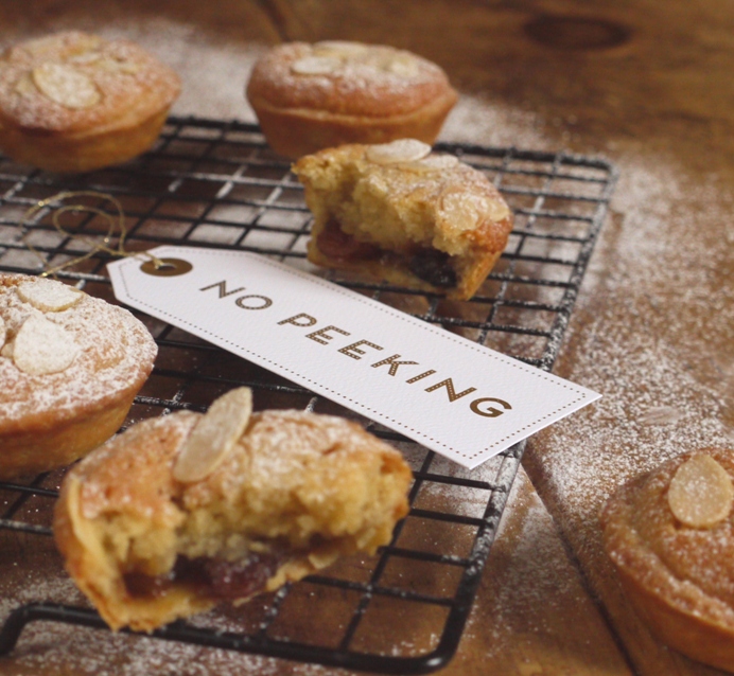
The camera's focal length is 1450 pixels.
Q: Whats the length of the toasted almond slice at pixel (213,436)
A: That's around 0.022 m.
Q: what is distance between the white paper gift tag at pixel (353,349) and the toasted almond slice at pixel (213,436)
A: Around 0.063 m, point to point.
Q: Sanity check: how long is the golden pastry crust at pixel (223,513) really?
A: About 0.067 m, I think.
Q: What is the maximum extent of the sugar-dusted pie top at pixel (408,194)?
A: I'd put the sugar-dusted pie top at pixel (408,194) at 0.057 m.
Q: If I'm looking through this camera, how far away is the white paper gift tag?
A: 0.331 m, roughly.
